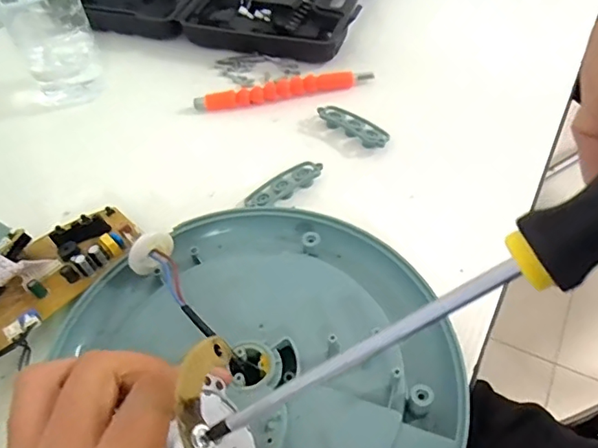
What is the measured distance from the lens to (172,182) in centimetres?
42.8

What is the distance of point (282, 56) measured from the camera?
52.3 centimetres

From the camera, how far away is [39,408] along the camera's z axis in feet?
0.680

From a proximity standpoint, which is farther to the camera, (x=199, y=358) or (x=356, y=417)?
(x=356, y=417)

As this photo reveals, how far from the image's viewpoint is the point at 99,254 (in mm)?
352

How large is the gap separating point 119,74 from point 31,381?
37.6cm

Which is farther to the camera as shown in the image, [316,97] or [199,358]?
[316,97]

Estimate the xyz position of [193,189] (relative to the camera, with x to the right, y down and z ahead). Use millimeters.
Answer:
(-86, -28, 423)

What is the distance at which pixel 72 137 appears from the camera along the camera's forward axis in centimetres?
47.7

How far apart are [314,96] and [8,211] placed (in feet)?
0.923

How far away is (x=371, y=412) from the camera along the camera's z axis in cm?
28.3

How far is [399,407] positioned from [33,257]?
10.65 inches

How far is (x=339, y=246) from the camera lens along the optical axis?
1.200 ft

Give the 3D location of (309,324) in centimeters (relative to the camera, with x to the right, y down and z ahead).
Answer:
(0.6, 6.2, 32.1)

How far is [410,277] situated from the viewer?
33.9 cm

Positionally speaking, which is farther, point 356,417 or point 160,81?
point 160,81

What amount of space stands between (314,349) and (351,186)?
0.516 feet

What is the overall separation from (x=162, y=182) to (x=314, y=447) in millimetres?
249

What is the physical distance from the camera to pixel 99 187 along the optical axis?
43.1cm

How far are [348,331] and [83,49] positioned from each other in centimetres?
37.8

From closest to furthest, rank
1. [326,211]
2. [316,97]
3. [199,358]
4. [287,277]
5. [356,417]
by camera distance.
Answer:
1. [199,358]
2. [356,417]
3. [287,277]
4. [326,211]
5. [316,97]

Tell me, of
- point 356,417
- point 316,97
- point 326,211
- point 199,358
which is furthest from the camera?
point 316,97

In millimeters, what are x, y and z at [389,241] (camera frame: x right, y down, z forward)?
(68, 13, 389)
